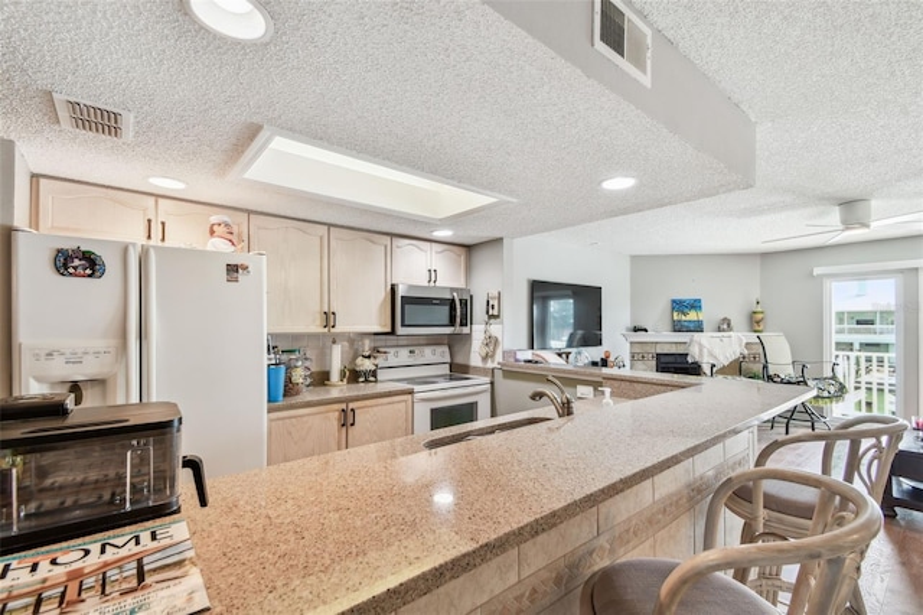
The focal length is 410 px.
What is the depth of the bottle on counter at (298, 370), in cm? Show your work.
Opposite edges: (295, 349), (298, 395)
Actual span ≈ 30.4 cm
Span in the image = √((298 - 295)² + (395 - 349)²) = 46 px
Distance from the camera = focal length · actual span / span in the image = 410 · 30.4 / 46 = 271.0 cm
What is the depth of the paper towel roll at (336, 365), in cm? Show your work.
Opposite edges: (337, 342), (335, 383)
Actual span ≈ 30.7 cm
Span in the image = √((337 - 335)² + (383 - 342)²) = 41 px
Distance from the camera = focal length · actual span / span in the image = 410 · 30.7 / 41 = 307.0 cm
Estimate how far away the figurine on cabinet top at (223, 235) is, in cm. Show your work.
Opposite edges: (221, 215), (221, 251)
Actual span ≈ 20.7 cm
Span in the image = 251 - 215 = 36 px
Distance from the camera = focal length · actual span / span in the image = 410 · 20.7 / 36 = 235.8 cm
